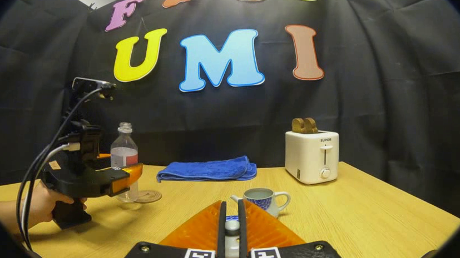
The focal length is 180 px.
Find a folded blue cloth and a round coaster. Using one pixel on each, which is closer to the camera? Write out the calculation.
Folded blue cloth: pixel (207, 169), depth: about 60.4 cm
Round coaster: pixel (147, 196), depth: about 40.6 cm
Depths: 40.6 < 60.4
Answer: round coaster
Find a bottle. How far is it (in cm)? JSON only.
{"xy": [124, 151], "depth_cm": 29.6}
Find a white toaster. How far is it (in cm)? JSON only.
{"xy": [312, 157], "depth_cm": 44.2}
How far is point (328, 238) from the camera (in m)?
0.199
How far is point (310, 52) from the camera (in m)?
0.681
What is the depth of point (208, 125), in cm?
70.5
